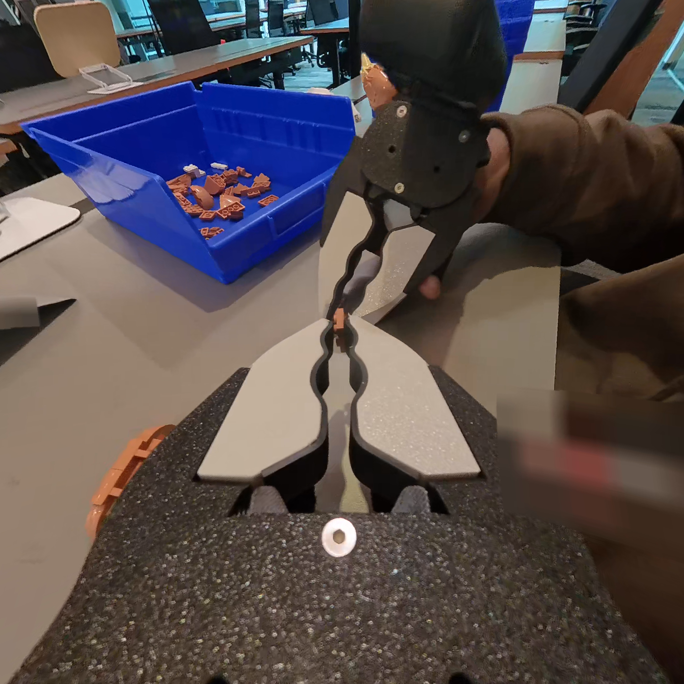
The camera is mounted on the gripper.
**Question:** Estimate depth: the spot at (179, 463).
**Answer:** roughly 6.6 cm

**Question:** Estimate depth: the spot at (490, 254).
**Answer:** roughly 27.8 cm

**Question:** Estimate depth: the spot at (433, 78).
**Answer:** roughly 10.1 cm

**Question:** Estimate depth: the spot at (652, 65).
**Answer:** roughly 102.6 cm

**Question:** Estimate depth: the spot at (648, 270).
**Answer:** roughly 17.9 cm

